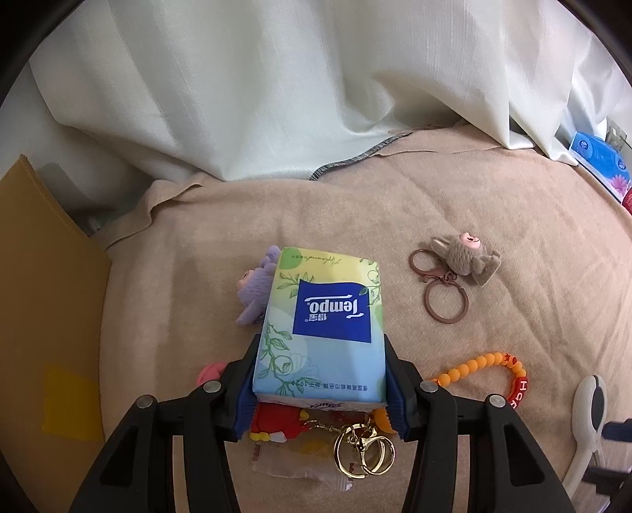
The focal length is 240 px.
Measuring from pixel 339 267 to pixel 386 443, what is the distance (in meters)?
0.093

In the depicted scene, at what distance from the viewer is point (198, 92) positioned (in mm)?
135

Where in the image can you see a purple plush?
(257, 286)

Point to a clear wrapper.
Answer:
(292, 466)

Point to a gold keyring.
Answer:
(363, 452)

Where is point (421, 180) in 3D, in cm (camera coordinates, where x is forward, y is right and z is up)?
(18.5, 8.7, 8.2)

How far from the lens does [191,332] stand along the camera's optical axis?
0.139 m

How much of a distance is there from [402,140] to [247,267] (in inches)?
7.61

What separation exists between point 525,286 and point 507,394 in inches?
3.01

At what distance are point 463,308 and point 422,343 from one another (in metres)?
0.036

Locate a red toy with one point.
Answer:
(275,424)

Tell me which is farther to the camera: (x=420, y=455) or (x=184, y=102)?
(x=184, y=102)

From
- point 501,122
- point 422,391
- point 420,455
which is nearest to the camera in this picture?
point 420,455

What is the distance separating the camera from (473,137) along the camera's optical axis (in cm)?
20.3

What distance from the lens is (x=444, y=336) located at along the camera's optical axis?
0.123m

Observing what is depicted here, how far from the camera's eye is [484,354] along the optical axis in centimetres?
11.3

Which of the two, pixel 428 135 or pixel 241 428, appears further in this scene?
pixel 428 135

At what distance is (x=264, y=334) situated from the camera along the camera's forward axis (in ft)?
0.310

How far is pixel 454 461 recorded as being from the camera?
0.042 metres

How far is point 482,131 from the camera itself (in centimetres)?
18.8

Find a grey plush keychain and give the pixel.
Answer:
(464, 259)

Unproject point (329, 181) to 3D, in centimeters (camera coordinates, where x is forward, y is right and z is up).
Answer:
(19.2, 0.8, 7.8)
